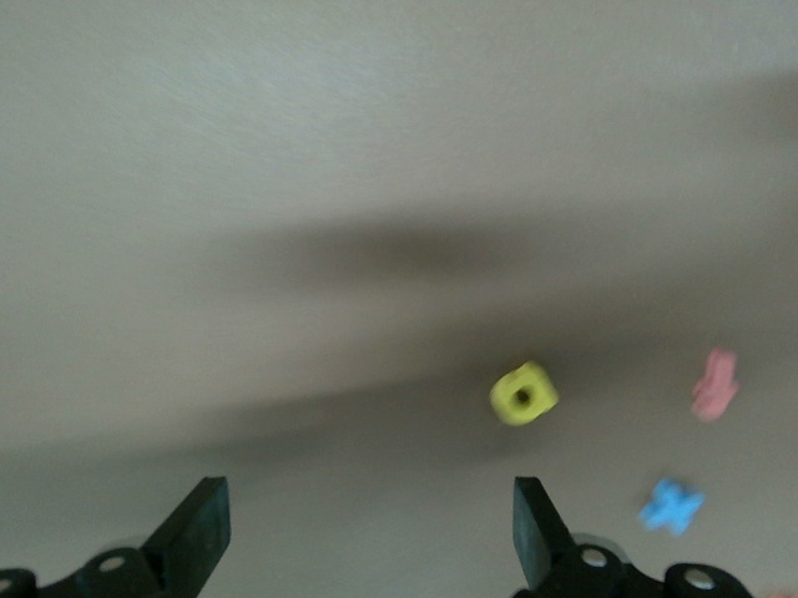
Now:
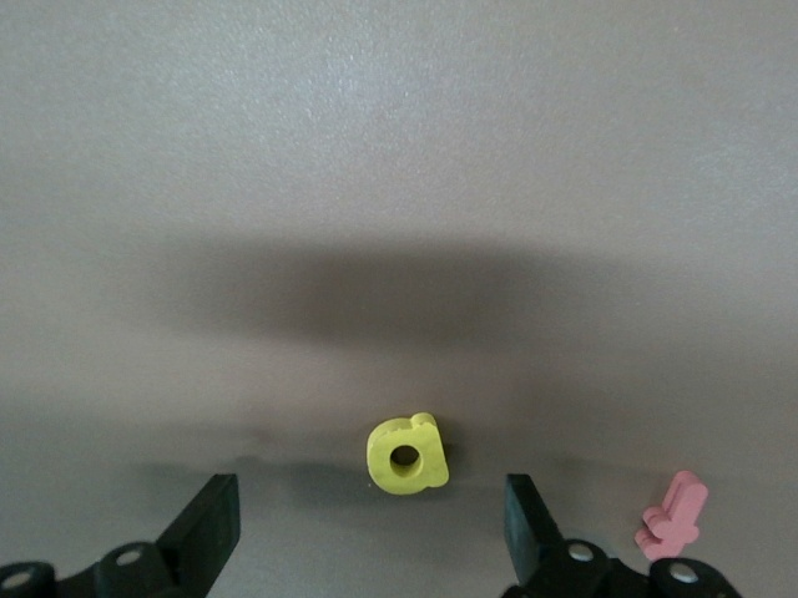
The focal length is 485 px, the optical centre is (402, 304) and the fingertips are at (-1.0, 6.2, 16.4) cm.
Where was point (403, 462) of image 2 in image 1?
[523, 399]
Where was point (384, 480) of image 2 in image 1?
[512, 416]
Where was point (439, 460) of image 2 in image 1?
[547, 390]
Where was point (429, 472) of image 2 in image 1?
[542, 401]
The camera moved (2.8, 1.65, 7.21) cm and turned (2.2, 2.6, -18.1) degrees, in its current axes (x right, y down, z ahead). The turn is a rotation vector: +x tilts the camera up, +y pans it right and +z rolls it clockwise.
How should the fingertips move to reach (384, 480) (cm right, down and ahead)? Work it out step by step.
In image 1: (512, 416)
Lens distortion: small
Without the rotation = (512, 416) rotated by (-2.2, -2.6, 18.1) degrees = (447, 460)
Disparity in x = 447 - 384 = 63 px
Pixels from centre = 447 - 402 = 45 px
Depth = (focal length · move right - pixels from centre · move ahead) / disparity = (485 · 2.8 - 45 · 7.21) / 63 = (1358 - 324.45) / 63 = 1033.55 / 63 = 16.4 cm
Right of the camera = (x - centre x) · depth / focal length = (384 - 402) · 16.4 / 485 = -0.6 cm
Down from the camera = (y - centre y) · depth / focal length = (480 - 304) · 16.4 / 485 = 6.0 cm
Offset = (right, down, depth) - fingertips = (-0.6, 6.0, 16.4) - (-1.0, 6.2, 16.4) = (0.4, -0.2, 0.0) cm
Is that point where the fingertips would close? yes
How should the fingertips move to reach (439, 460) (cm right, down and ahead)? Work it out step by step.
In image 1: (547, 390)
Lens distortion: small
Without the rotation = (547, 390) rotated by (-2.2, -2.6, 18.1) degrees = (488, 445)
Disparity in x = 488 - 439 = 49 px
Pixels from centre = 488 - 402 = 86 px
Depth = (focal length · move right - pixels from centre · move ahead) / disparity = (485 · 2.8 - 86 · 7.21) / 49 = (1358 - 620.06) / 49 = 737.94 / 49 = 15.1 cm
Right of the camera = (x - centre x) · depth / focal length = (439 - 402) · 15.1 / 485 = 1.2 cm
Down from the camera = (y - centre y) · depth / focal length = (460 - 304) · 15.1 / 485 = 4.9 cm
Offset = (right, down, depth) - fingertips = (1.2, 4.9, 15.1) - (-1.0, 6.2, 16.4) = (2.2, -1.3, -1.3) cm
Is that point where the fingertips would close? maybe
